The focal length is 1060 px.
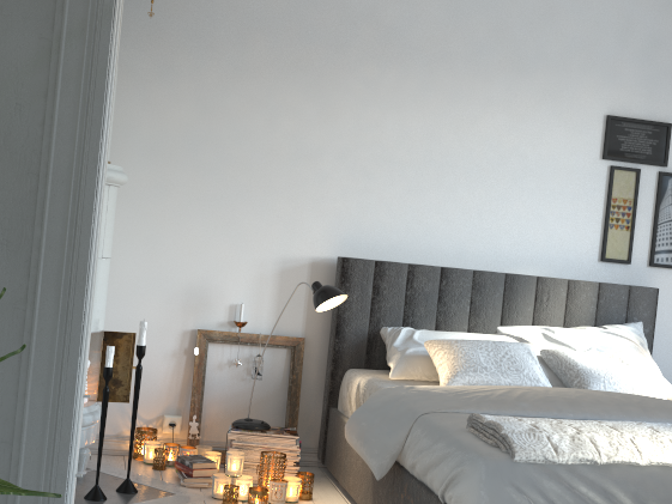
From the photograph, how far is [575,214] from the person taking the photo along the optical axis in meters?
5.53

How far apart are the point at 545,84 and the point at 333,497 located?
7.77 ft

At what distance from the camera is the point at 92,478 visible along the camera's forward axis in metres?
4.54

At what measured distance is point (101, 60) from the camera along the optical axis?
138 cm

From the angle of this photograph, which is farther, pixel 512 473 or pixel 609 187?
pixel 609 187

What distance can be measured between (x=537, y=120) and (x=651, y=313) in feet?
3.77

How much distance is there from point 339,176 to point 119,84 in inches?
45.4

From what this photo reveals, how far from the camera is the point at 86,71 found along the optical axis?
1.38 meters

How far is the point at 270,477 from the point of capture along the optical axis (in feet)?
14.7

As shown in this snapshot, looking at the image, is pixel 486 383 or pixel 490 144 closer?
pixel 486 383

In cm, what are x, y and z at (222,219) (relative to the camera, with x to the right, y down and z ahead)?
(-55, -16, 516)

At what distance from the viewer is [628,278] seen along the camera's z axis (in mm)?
5607

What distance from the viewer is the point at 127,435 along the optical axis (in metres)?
5.09

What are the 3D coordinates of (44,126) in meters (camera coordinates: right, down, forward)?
(-0.38, -0.16, 1.37)

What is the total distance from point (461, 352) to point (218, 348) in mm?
1253

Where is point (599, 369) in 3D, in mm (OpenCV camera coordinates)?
(1174, 523, 4739)

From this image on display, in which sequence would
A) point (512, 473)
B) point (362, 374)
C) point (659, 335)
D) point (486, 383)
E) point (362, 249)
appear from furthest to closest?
point (659, 335) > point (362, 249) > point (362, 374) > point (486, 383) > point (512, 473)

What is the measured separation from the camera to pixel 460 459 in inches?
130

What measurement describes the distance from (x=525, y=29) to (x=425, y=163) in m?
0.87

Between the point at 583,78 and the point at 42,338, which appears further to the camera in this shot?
the point at 583,78

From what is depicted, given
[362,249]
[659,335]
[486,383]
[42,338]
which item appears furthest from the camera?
[659,335]

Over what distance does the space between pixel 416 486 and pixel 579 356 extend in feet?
4.71

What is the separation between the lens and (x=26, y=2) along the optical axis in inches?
53.5
